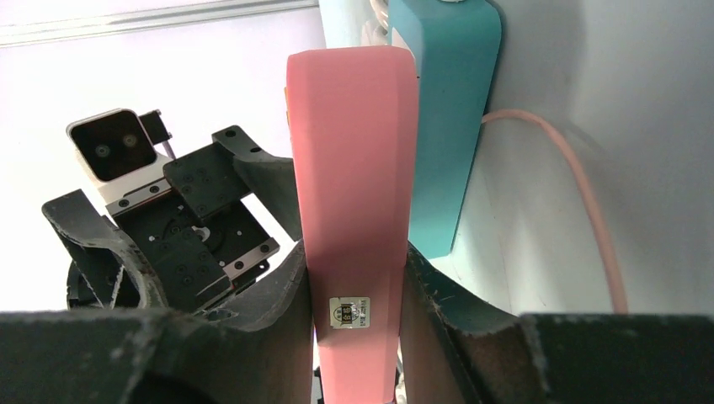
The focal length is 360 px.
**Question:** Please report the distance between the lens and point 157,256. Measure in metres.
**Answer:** Close to 0.217 metres.

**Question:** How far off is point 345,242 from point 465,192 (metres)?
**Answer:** ~0.116 metres

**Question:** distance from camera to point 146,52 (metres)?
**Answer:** It's 0.808 metres away.

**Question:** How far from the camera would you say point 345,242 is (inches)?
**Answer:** Around 4.1 inches.

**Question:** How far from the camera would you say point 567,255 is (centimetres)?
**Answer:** Roughly 12.4 centimetres.

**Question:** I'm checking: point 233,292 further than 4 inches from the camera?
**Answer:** yes

